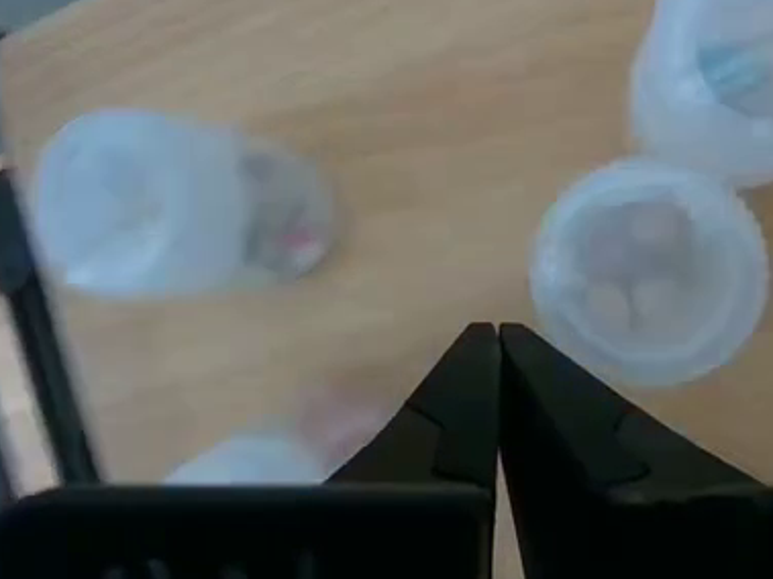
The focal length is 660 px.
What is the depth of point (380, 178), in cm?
15.8
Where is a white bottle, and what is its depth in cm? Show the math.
Position in the image: (178, 211)
Endpoints: (182, 121), (182, 294)
Apparent size = 294 - 121 = 173 px
Physical size ~ 3.1 cm
Distance = focal length * physical size / apparent size = 660 * 3.1 / 173 = 11.8 cm
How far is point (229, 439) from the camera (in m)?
0.17
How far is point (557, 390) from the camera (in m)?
0.08
